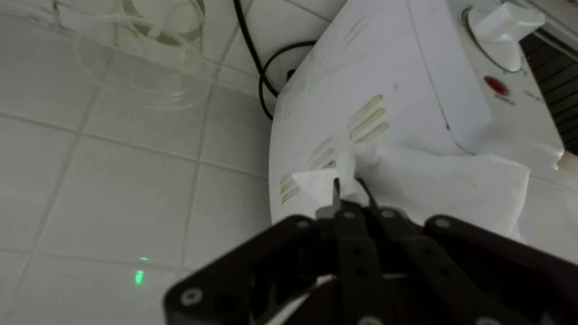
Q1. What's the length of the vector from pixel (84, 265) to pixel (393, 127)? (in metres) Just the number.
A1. 0.26

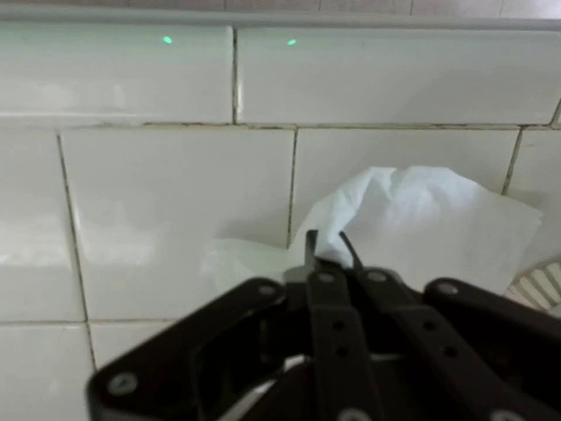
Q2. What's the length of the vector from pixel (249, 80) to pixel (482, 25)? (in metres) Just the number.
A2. 0.11

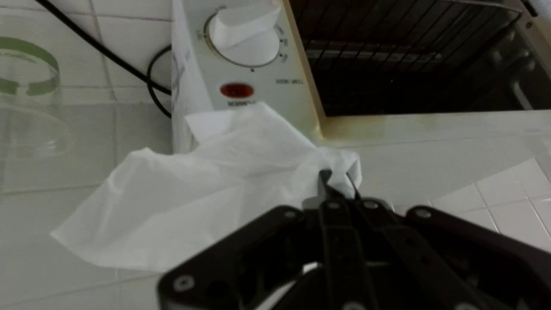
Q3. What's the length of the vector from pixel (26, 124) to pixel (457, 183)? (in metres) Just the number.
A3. 0.51

